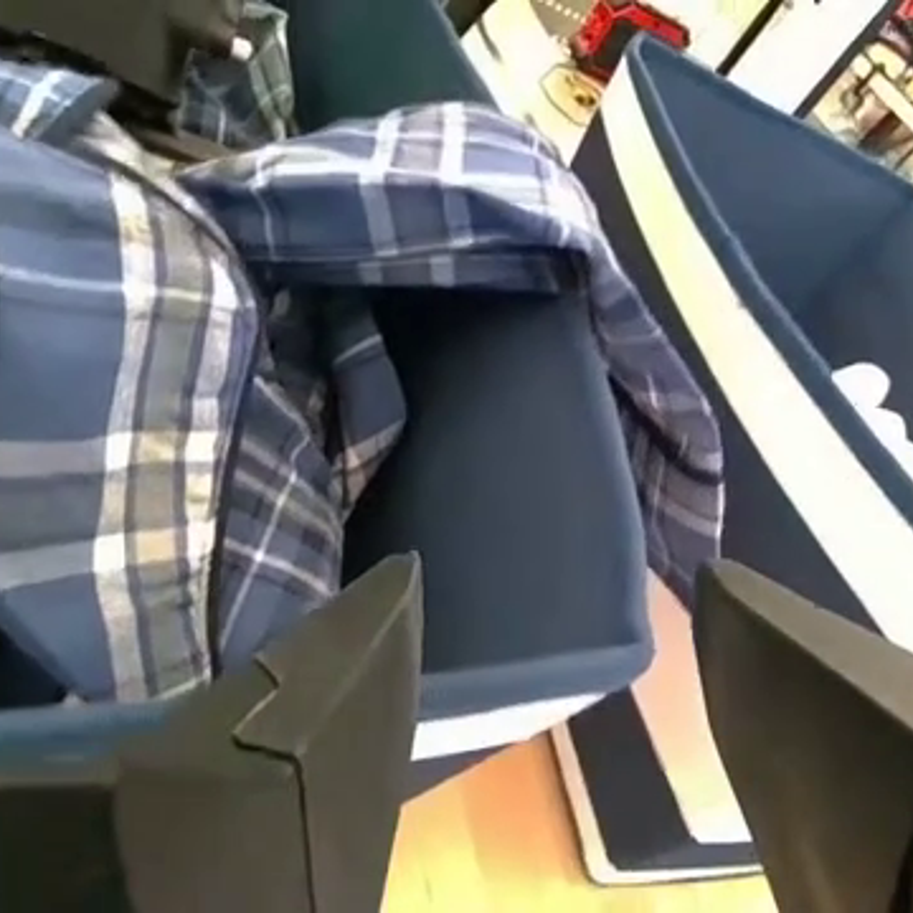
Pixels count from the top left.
how far is the plaid shirt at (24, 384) off the gripper line vertically in the hand cam Up 20 mm.
How far is it, along the gripper's heading, from the fingertips to the plaid shirt? ~31 mm.
